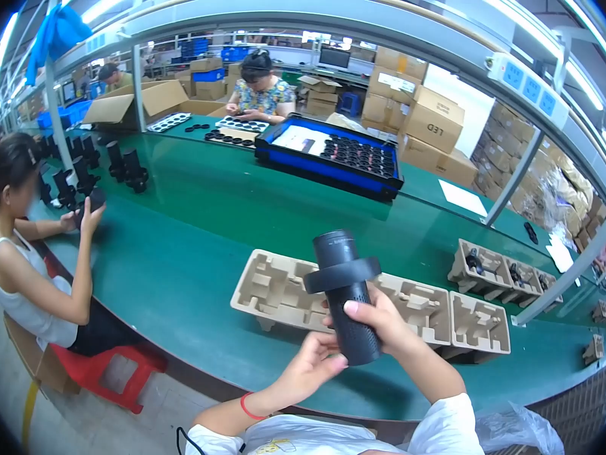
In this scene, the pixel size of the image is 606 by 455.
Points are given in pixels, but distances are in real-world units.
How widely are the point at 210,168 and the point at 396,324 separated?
840 mm

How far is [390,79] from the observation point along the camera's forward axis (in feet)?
4.606

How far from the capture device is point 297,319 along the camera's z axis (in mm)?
391

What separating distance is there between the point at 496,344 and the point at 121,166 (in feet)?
4.277

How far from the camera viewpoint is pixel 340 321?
0.267 meters

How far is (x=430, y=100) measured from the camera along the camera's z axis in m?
1.165

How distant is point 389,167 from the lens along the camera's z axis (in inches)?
39.68

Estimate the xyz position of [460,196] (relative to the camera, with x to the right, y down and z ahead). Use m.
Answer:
(0.821, -0.162, 1.010)

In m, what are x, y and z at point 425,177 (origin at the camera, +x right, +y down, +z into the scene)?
(0.654, -0.269, 1.111)

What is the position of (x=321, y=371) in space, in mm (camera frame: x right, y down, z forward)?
(22, 178, 249)

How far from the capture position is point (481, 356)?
0.398 m

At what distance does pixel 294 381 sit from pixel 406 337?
153 mm

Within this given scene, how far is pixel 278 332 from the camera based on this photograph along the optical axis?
1.523 feet

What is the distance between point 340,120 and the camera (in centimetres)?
163.8

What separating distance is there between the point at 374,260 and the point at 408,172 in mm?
1028

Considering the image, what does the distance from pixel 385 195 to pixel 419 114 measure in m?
0.796

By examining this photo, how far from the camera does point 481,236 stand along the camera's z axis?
1107mm
